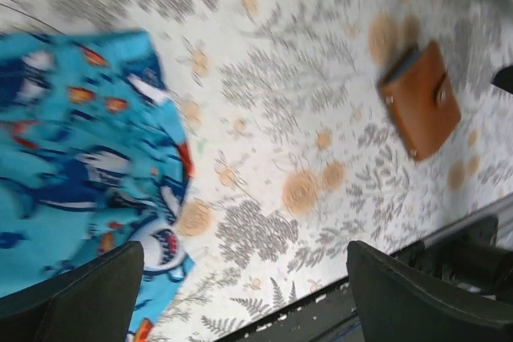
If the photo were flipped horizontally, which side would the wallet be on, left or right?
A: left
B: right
A: left
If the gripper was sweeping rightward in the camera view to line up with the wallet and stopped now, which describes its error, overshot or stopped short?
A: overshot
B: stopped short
B: stopped short
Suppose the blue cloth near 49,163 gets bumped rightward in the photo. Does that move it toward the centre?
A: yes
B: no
A: yes
